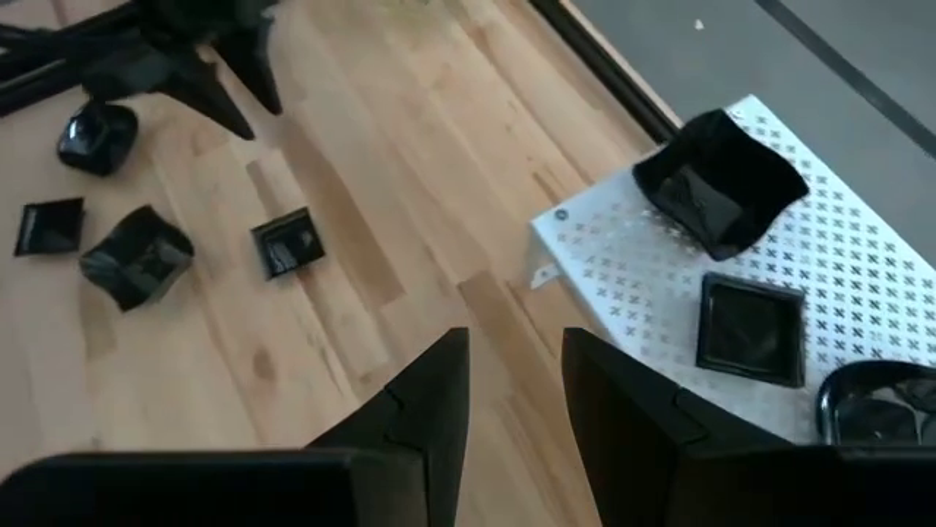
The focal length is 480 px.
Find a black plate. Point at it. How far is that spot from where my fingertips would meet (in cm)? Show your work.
Where the fingertips would meet: pixel (523, 343), depth: about 10.9 cm
Black plate: pixel (752, 312), depth: about 30.7 cm
Ahead = object depth - fingertip depth = 30.7 - 10.9 = 19.8 cm
Right of the fingertips: about 16.8 cm
Down from the fingertips: about 1.4 cm
Total distance = sqrt(ahead^2 + right^2 + down^2) = sqrt(19.8^2 + 16.8^2 + 1.4^2) = 26.0 cm
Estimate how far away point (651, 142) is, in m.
0.532
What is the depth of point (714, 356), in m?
0.297
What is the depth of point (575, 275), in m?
0.335
